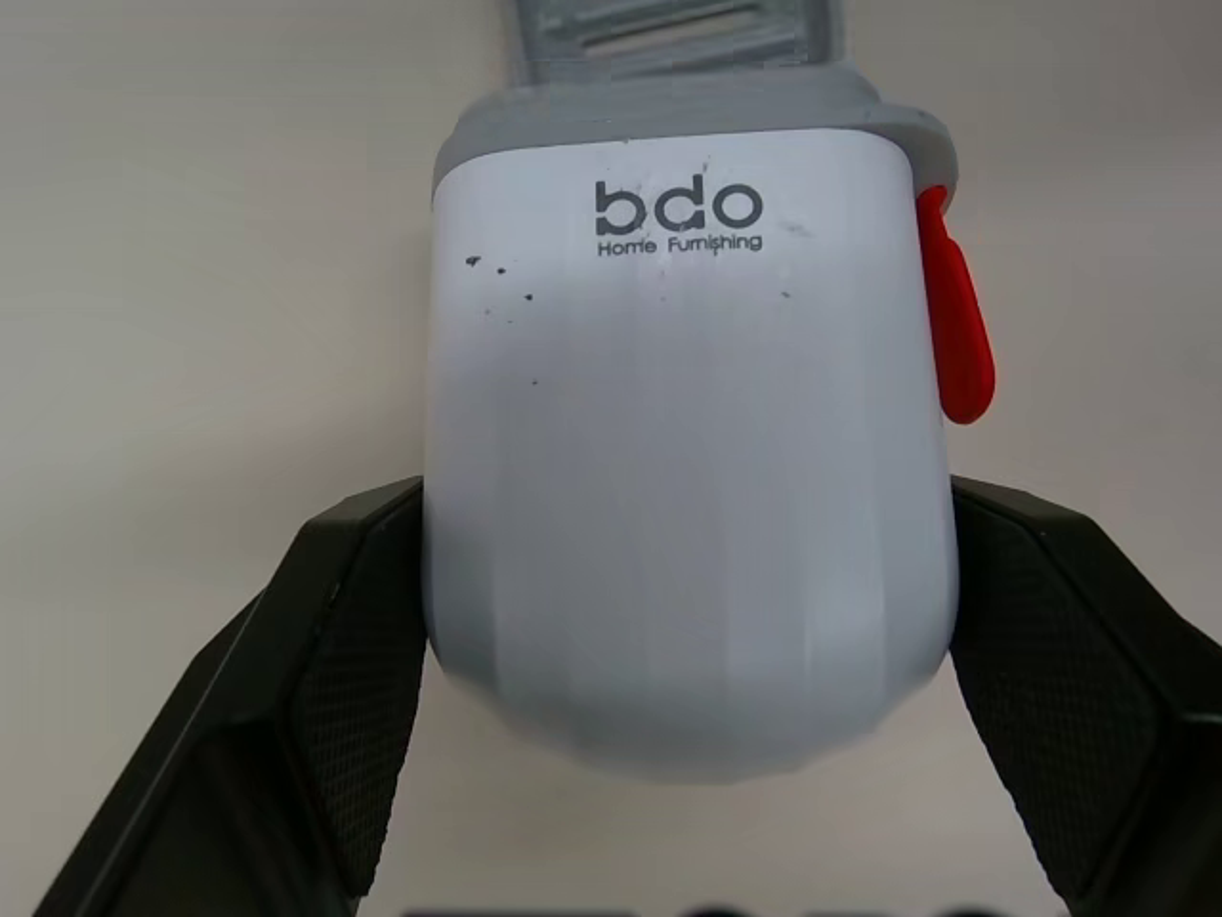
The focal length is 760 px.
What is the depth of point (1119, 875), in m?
0.063
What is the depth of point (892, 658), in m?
0.076
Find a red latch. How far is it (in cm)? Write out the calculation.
Location: (961, 339)
Opposite edges: (940, 189), (973, 421)
Size in pixels = sqrt((973 - 940)**2 + (421 - 189)**2) = 234 px
Physical size ~ 3.1 cm
Depth = focal length * physical size / size in pixels = 760 * 3.1 / 234 = 10.1 cm
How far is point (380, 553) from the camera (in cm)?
7.8
